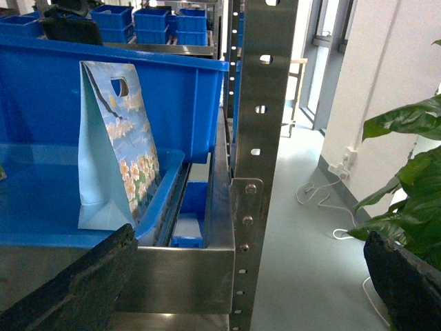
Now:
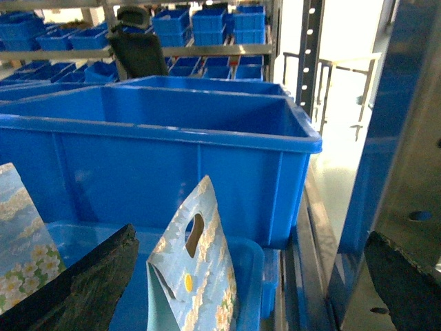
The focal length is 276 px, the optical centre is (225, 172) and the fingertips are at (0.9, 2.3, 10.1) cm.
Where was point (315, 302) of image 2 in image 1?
[222, 173]
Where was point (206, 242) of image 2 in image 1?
[130, 104]
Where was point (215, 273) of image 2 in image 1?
[138, 133]
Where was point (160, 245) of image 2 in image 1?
[91, 62]
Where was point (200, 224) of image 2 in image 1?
[125, 89]
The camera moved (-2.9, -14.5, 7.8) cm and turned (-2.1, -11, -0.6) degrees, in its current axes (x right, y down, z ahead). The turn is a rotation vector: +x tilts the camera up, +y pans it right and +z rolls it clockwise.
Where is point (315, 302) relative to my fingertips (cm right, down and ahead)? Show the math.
Same point in image 1: (222, 173)
Lens distortion: small
Corrected for the turn = (222, 173) rotated by (2.1, 11, 0.6) degrees = (276, 163)
Parallax in y = 163 - 302 = -139 px
Pixels from centre = 163 - 172 = -9 px
Depth = (focal length * move down - pixels from centre * move ahead) / parallax = (276 * (-14.5) - (-9) * 7.8) / (-139) = (-4002 - (-70.2)) / (-139) = -3931.8 / (-139) = 28.3 cm
Right of the camera: about 9.4 cm
Down from the camera: about 13.5 cm
From the fingertips = (right, down, depth) - fingertips = (9.4, 13.5, 28.3) - (0.9, 2.3, 10.1) = (8.5, 11.2, 18.2) cm
Would closing now pinch that exact spot? no
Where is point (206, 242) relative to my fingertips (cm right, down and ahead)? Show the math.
Same point in image 1: (130, 104)
Lens distortion: small
Corrected for the turn = (130, 104) rotated by (2.1, 11, 0.6) degrees = (186, 96)
Parallax in y = 96 - 242 = -146 px
Pixels from centre = 96 - 172 = -76 px
Depth = (focal length * move down - pixels from centre * move ahead) / parallax = (276 * (-14.5) - (-76) * 7.8) / (-146) = (-4002 - (-592.8)) / (-146) = -3409.2 / (-146) = 23.4 cm
Right of the camera = (x - centre x) * depth / focal length = (206 - 225) * 23.4 / 276 = -1.6 cm
Down from the camera = (y - centre y) * depth / focal length = (242 - 172) * 23.4 / 276 = 5.9 cm
From the fingertips = (right, down, depth) - fingertips = (-1.6, 5.9, 23.4) - (0.9, 2.3, 10.1) = (-2.5, 3.6, 13.3) cm
Would closing now pinch that exact spot? no
